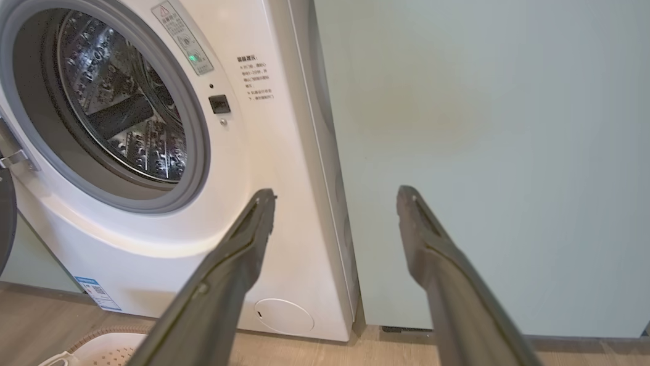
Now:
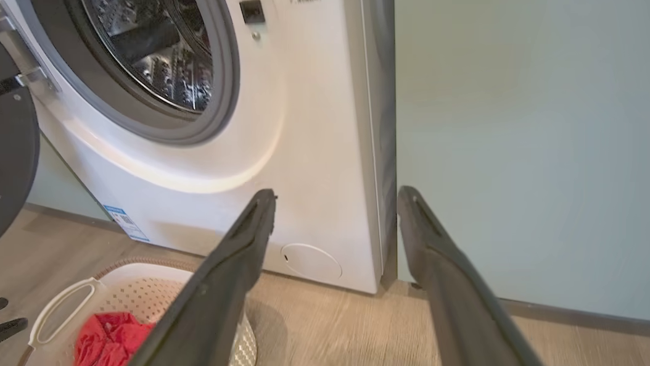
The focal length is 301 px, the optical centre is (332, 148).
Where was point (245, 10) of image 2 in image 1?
[214, 102]
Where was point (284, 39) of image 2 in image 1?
[246, 125]
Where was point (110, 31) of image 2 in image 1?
[88, 111]
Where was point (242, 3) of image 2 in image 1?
[211, 98]
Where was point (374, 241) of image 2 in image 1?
[340, 289]
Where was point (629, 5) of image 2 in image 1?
[495, 94]
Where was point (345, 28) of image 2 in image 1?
[293, 117]
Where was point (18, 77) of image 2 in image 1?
[0, 160]
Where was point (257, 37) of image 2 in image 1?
[224, 123]
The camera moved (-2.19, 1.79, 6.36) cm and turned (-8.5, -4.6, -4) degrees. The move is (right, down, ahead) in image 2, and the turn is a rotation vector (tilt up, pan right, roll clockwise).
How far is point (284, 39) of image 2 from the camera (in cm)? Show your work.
Same point in image 1: (246, 125)
Lens distortion: small
Without the rotation = (246, 125) rotated by (8.5, 4.6, 4) degrees = (273, 75)
Disparity in y = 75 − 39 = 36 px
Pixels from centre = 75 − 148 = -73 px
Depth = (focal length × move down − pixels from centre × move ahead) / disparity = (301 × 1.79 − (-73) × 6.36) / 36 = (538.79 − (-464.28)) / 36 = 1003.07 / 36 = 27.9 cm
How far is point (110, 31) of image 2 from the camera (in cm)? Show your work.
Same point in image 1: (88, 111)
Lens distortion: too large to triangulate
Depth by eye ≈ 48.7 cm
